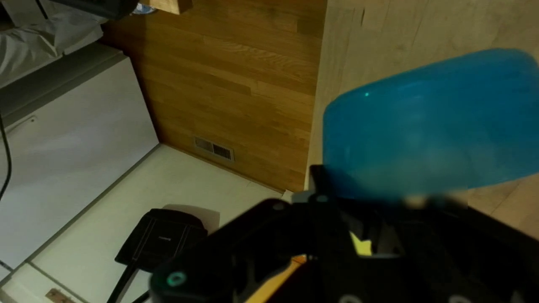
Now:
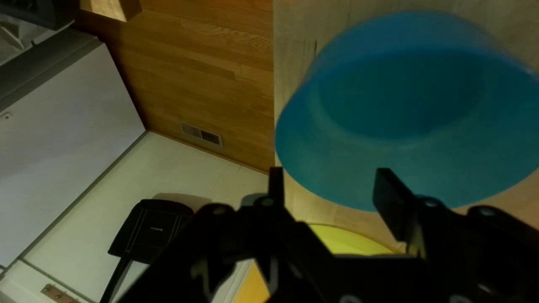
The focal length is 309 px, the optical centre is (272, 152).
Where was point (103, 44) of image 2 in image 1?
[128, 58]
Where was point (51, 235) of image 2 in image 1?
[59, 239]
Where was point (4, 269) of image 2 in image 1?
[11, 271]
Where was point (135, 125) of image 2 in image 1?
[150, 137]
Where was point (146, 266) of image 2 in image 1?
[151, 276]
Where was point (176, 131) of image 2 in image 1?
[189, 144]
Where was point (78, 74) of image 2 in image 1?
[102, 84]
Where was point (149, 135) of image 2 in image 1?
[161, 148]
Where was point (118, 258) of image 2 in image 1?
[124, 266]
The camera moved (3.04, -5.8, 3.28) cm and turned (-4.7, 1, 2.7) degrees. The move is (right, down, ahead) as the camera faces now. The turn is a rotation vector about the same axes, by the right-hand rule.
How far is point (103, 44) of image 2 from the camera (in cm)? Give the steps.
In image 1: (128, 58)
Lens distortion: small
With the camera's turn undone = (128, 58) rotated by (4.7, -1, -2.7) degrees = (112, 36)
Parallax in x = 112 − 103 = 9 px, too small to triangulate
Depth by eye ≈ 172.5 cm
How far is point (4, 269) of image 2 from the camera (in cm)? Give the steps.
In image 1: (11, 271)
Lens distortion: small
With the camera's turn undone = (11, 271) rotated by (4.7, -1, -2.7) degrees = (15, 256)
Parallax in y = 256 − 269 = -13 px
Pixels from centre = 256 − 152 = 104 px
Depth = (focal length × move down − pixels from centre × move ahead) ÷ parallax = (309 × (-5.8) − 104 × 3.28) ÷ (-13) = (-1792.2 − 341.12) ÷ (-13) = -2133.32 ÷ (-13) = 164.1 cm
